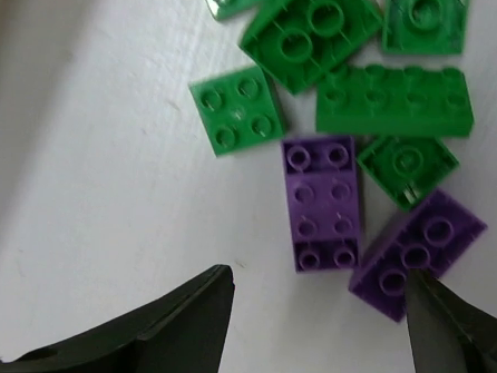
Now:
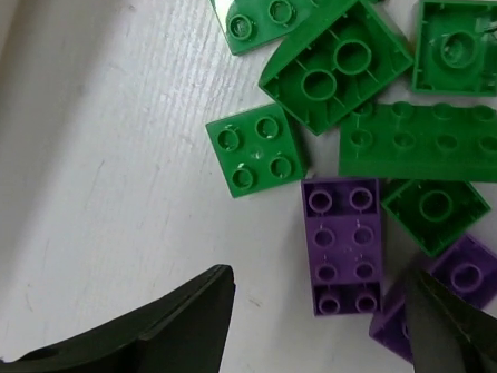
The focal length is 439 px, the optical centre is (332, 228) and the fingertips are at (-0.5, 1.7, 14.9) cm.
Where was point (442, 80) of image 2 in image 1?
[412, 43]
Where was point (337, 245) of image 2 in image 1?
[316, 201]
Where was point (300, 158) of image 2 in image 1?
[279, 118]
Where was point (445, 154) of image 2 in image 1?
[415, 110]
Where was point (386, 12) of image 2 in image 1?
out of view
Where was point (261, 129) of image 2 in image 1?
[242, 89]
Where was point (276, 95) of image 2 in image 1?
[256, 55]
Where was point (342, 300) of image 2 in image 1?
[322, 255]
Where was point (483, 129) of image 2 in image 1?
[450, 87]
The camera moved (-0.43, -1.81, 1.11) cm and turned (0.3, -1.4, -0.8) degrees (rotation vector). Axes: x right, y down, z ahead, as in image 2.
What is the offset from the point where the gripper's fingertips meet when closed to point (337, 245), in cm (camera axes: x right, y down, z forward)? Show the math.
In image 1: (316, 201)
Lens distortion: small
Without the rotation = (316, 201) rotated by (-0.3, 1.4, 0.8) degrees = (327, 203)
Parallax in y = 203 - 245 = -42 px
Pixels from centre = 203 - 228 = -25 px
Depth = (focal length × move down - pixels from centre × move ahead) / parallax = (439 × (-1.81) - (-25) × 1.11) / (-42) = (-794.59 - (-27.75)) / (-42) = -766.84 / (-42) = 18.3 cm
Right of the camera = (x - centre x) × depth / focal length = (337 - 332) × 18.3 / 439 = 0.2 cm
Down from the camera = (y - centre y) × depth / focal length = (245 - 228) × 18.3 / 439 = 0.7 cm
From the fingertips = (right, down, depth) - fingertips = (0.2, 0.7, 18.3) - (-0.5, 1.7, 14.9) = (0.7, -1.0, 3.4) cm
Would the fingertips close on that exact spot? no
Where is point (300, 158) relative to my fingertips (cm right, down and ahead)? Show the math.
In image 1: (279, 118)
Lens distortion: small
Without the rotation = (279, 118) rotated by (-0.3, 1.4, 0.8) degrees = (291, 120)
Parallax in y = 120 - 158 = -38 px
Pixels from centre = 120 - 228 = -108 px
Depth = (focal length × move down - pixels from centre × move ahead) / parallax = (439 × (-1.81) - (-108) × 1.11) / (-38) = (-794.59 - (-119.88)) / (-38) = -674.71 / (-38) = 17.8 cm
Right of the camera = (x - centre x) × depth / focal length = (300 - 332) × 17.8 / 439 = -1.3 cm
Down from the camera = (y - centre y) × depth / focal length = (158 - 228) × 17.8 / 439 = -2.8 cm
From the fingertips = (right, down, depth) - fingertips = (-1.3, -2.8, 17.8) - (-0.5, 1.7, 14.9) = (-0.8, -4.5, 2.9) cm
Would the fingertips close on that exact spot? no
